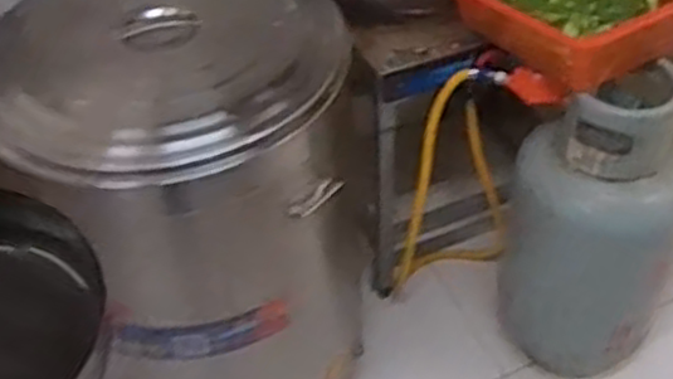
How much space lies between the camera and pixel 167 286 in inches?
49.38

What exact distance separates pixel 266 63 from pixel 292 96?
0.07 metres

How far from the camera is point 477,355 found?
1.73 metres

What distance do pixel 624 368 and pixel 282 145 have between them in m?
1.00

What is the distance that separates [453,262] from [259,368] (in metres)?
0.59

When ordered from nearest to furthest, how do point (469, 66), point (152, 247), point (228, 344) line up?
1. point (152, 247)
2. point (228, 344)
3. point (469, 66)

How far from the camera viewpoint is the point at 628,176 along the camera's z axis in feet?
4.55

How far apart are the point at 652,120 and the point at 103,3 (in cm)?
87.1

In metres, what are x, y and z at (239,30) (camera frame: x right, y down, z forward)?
(-0.136, -0.224, 1.223)

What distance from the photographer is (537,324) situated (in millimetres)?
1548

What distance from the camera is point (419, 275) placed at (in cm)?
186.5

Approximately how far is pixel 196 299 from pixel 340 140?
0.31 meters

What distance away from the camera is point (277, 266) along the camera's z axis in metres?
1.31

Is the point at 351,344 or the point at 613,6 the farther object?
the point at 351,344

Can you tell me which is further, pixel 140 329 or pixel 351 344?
pixel 351 344

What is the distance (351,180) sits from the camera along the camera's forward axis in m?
1.32

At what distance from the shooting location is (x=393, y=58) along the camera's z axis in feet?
4.79

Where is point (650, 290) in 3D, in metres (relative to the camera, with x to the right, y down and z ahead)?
(0.557, 0.178, 1.507)

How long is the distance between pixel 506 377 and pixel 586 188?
46.8cm

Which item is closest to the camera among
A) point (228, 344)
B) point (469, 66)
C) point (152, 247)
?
point (152, 247)

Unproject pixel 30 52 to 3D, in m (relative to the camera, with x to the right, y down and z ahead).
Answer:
(-0.448, -0.203, 1.303)

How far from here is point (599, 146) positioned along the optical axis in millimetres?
1354

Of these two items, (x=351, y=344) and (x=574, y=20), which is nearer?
(x=574, y=20)
